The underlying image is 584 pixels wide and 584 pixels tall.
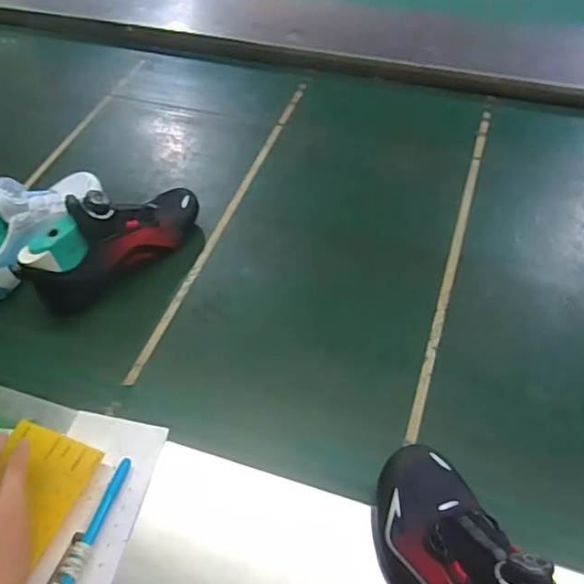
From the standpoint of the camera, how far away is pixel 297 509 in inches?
18.31

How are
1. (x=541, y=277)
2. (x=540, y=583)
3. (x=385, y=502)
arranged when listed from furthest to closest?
(x=541, y=277)
(x=385, y=502)
(x=540, y=583)

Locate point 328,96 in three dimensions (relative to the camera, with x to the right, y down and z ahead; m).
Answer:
(0.053, -0.313, 0.999)

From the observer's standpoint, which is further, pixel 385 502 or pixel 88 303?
pixel 88 303

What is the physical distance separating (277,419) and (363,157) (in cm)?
45.5

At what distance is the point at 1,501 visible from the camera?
378 mm

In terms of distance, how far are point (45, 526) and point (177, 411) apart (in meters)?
0.183

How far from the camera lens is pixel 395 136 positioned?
912mm

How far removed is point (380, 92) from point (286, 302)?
531 mm

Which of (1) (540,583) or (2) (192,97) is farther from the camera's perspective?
(2) (192,97)

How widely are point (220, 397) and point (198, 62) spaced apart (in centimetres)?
76.2

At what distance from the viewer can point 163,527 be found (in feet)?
1.454

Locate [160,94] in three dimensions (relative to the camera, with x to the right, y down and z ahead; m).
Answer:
(-0.244, -0.337, 1.032)

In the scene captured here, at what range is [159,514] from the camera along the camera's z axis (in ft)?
1.480

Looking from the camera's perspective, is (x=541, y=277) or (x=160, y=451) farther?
(x=541, y=277)

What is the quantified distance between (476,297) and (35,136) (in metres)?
0.869

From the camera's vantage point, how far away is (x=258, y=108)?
1023 mm

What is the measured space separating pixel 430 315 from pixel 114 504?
418 millimetres

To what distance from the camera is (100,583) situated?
0.401 meters

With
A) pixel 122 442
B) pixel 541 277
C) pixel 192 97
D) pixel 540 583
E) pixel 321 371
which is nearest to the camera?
pixel 540 583

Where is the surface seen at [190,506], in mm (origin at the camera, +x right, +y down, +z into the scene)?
(-96, 201, 460)

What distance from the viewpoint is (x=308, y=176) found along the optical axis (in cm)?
83.1

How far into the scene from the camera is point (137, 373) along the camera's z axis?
1.927 feet
